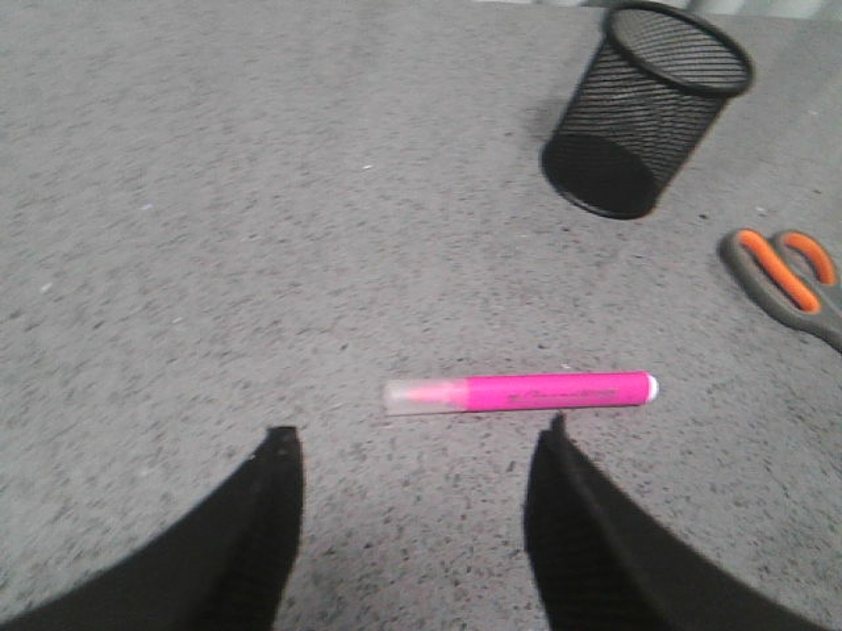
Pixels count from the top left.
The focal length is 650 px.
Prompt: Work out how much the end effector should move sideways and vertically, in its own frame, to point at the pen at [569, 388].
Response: Right by 6.9 centimetres and down by 7.3 centimetres.

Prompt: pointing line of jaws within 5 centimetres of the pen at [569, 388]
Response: Nope.

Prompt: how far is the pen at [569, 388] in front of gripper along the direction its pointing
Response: 16.2 centimetres.

